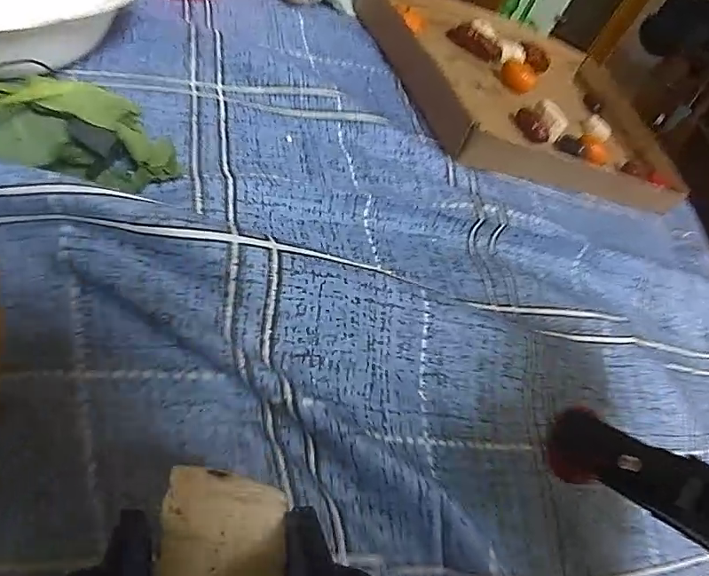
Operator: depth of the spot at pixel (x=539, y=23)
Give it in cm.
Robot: Approximately 100.2 centimetres.
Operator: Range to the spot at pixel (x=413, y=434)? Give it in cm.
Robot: Approximately 21.9 centimetres.
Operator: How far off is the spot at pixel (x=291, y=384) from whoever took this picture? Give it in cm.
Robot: Approximately 19.0 centimetres.
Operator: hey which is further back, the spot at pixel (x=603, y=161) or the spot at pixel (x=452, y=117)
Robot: The spot at pixel (x=603, y=161).
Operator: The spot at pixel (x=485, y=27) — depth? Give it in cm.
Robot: Approximately 48.2 centimetres.
